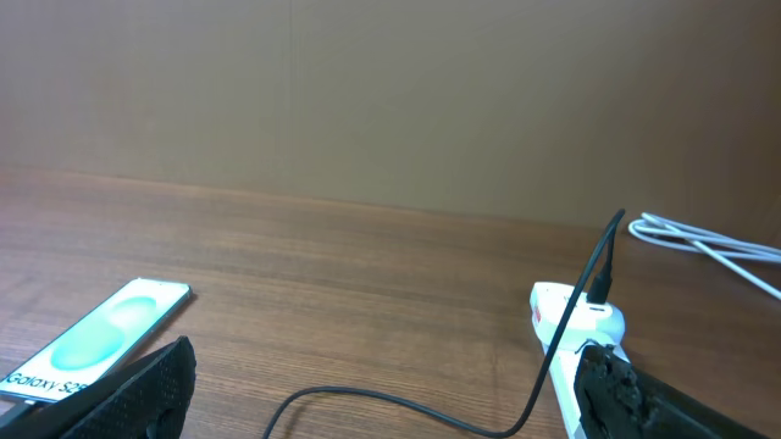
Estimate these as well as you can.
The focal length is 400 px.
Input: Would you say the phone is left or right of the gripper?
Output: The side of the gripper that the phone is on is the left.
